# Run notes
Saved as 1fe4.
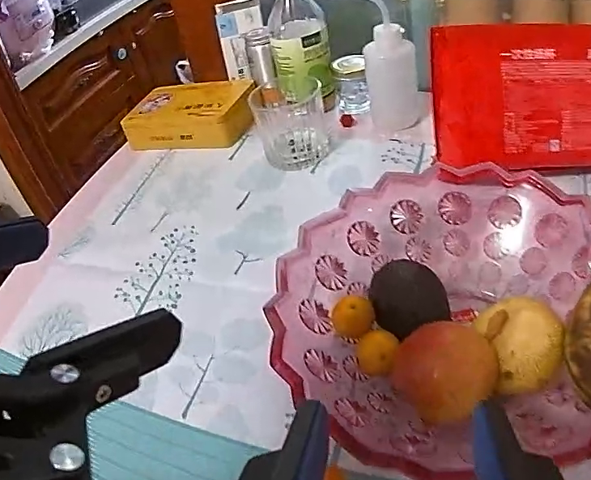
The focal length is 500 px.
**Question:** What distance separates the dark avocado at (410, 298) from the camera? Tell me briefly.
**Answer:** Close to 33.5 cm.

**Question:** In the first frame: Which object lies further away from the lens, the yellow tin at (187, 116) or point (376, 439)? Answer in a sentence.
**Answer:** It's the yellow tin at (187, 116).

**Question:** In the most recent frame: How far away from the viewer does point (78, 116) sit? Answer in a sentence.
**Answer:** Its depth is about 144.6 cm.

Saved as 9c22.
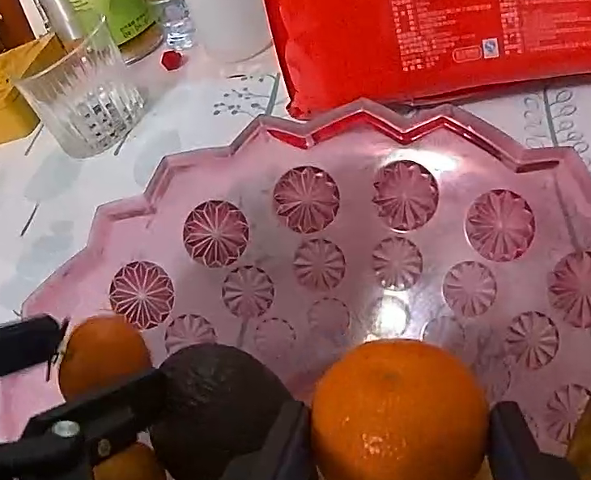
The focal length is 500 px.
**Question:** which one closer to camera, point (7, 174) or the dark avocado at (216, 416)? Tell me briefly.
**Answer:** The dark avocado at (216, 416).

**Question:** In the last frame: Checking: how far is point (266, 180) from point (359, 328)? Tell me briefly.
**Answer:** Estimated: 7.7 cm.

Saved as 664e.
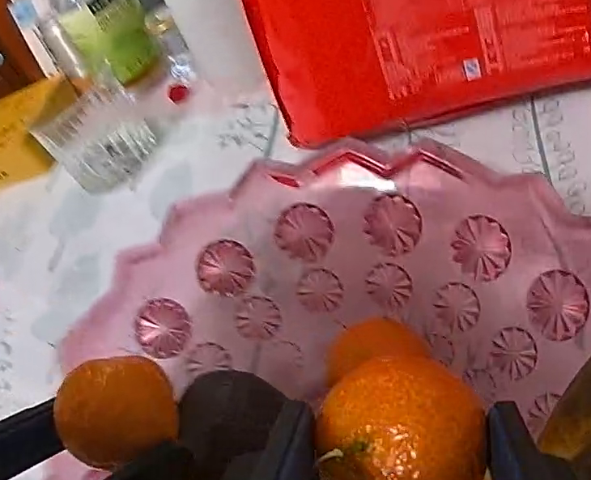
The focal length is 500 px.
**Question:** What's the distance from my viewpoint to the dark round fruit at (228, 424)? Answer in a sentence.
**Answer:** The depth is 18.3 cm.

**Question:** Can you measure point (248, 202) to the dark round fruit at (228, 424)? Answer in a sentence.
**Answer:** They're about 10.7 cm apart.

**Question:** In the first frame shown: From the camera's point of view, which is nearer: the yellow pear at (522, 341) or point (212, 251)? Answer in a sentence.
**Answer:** It's the yellow pear at (522, 341).

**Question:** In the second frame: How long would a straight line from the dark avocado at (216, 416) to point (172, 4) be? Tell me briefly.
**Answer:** 35.3 cm

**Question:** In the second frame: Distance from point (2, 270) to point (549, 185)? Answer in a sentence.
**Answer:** That's roughly 34.8 cm.

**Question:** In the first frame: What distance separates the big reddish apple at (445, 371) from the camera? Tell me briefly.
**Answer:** Depth: 26.8 cm.

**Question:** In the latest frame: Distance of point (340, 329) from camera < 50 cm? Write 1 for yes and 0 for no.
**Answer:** 1

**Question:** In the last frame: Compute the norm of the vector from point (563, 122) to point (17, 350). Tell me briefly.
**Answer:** Roughly 42.4 cm.

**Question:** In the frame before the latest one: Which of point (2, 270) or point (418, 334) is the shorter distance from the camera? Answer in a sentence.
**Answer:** The nearer one is point (418, 334).

